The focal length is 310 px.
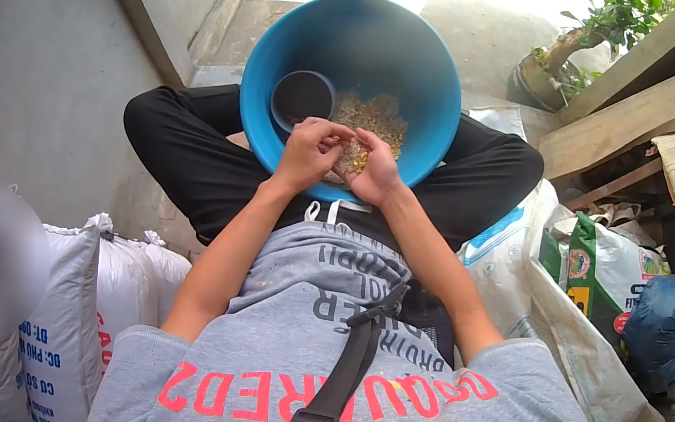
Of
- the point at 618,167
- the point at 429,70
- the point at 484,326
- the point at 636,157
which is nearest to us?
the point at 484,326

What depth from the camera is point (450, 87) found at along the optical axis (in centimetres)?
48.8

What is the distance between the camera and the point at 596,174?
1176 millimetres

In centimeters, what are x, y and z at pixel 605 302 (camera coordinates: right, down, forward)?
(59.0, 22.2, 48.4)

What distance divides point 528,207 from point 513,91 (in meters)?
0.896

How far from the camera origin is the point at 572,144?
975 mm

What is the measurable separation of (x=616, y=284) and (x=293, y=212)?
708 mm

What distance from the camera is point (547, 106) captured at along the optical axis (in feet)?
4.146

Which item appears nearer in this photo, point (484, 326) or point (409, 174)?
point (484, 326)

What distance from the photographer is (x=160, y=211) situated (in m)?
1.080

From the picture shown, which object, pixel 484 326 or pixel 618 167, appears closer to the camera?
pixel 484 326

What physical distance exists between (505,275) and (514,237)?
5.51 inches

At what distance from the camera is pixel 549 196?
0.850 metres

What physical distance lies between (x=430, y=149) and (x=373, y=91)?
0.644 ft

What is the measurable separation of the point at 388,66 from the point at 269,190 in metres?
0.335

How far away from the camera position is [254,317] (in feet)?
1.046

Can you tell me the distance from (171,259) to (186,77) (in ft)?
2.670

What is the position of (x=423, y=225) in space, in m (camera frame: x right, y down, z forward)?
(0.130, 0.022, 0.463)

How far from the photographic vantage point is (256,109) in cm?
51.5

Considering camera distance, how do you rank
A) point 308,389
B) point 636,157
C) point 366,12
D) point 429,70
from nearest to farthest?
point 308,389, point 366,12, point 429,70, point 636,157

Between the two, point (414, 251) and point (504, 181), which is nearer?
point (414, 251)

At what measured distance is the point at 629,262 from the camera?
1.564 ft

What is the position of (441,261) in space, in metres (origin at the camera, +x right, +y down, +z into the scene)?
(0.154, 0.077, 0.442)
